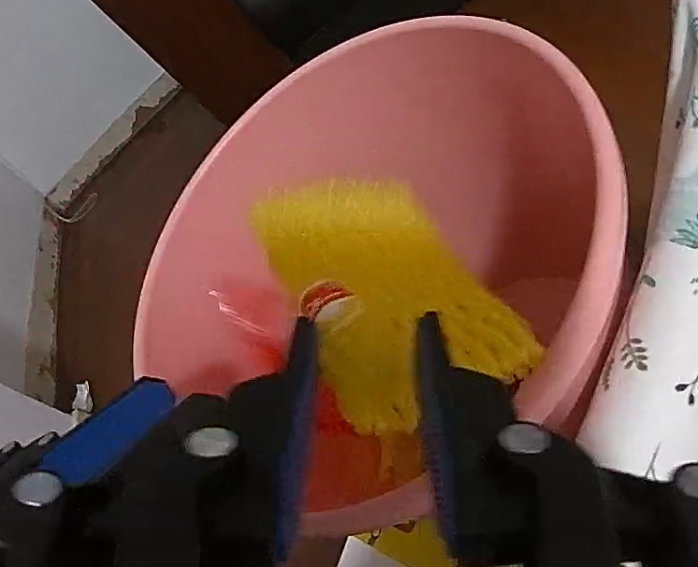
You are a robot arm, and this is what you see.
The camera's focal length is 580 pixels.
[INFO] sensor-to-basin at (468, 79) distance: 0.242 m
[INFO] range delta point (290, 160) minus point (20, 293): -1.131 m
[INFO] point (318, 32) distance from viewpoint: 0.978 m
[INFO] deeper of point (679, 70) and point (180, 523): Point (679, 70)
